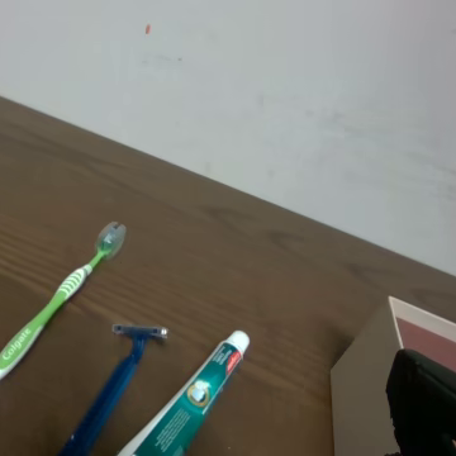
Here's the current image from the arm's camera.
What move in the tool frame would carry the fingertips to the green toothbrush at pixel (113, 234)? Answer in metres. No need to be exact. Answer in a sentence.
Using the gripper's own axes, the move from the fingertips to the green toothbrush at pixel (113, 234) is 0.07 meters left, 0.11 meters down and 0.28 meters forward.
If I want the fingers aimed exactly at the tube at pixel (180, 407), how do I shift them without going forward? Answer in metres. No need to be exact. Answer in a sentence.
Adjust 0.00 meters left and 0.15 meters down.
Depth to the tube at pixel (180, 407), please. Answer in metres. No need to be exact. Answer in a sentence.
It's 0.27 meters away.
